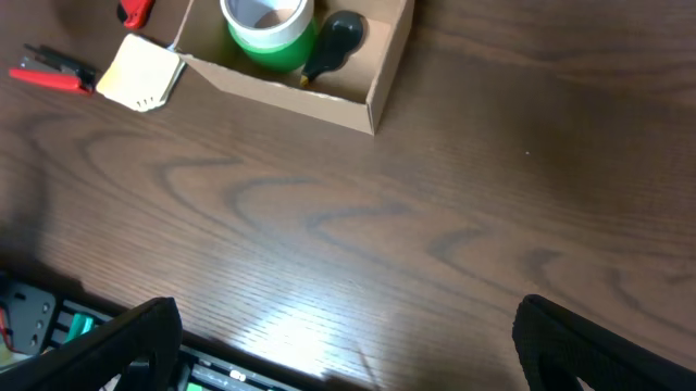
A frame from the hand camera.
The camera's distance to the box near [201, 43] comes out to 34.7 centimeters.
The gripper's remaining advance to be level with the white tape roll is 26.9 centimeters.
The left/right gap between the gripper fingers and the white tape roll measures 6.9 centimeters left.
To reach the box, the hand has to go left.
